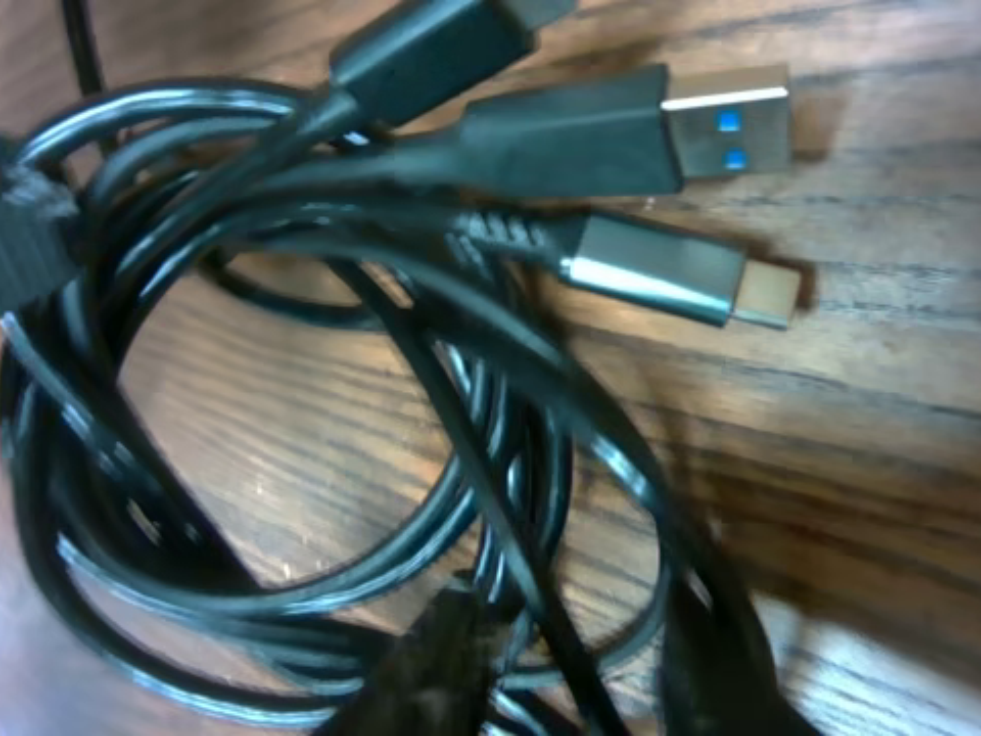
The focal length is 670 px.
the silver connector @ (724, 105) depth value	3 inches
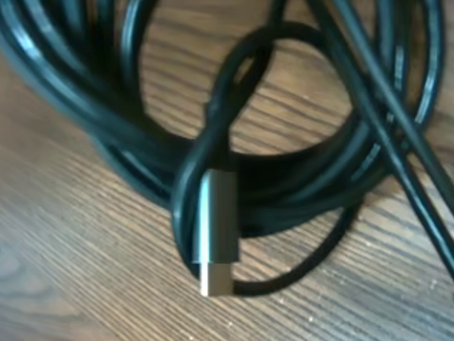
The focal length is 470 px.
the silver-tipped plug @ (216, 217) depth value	4 inches
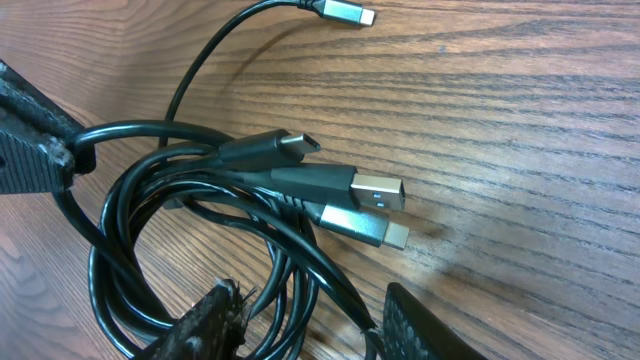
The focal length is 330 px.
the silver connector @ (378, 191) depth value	3 inches
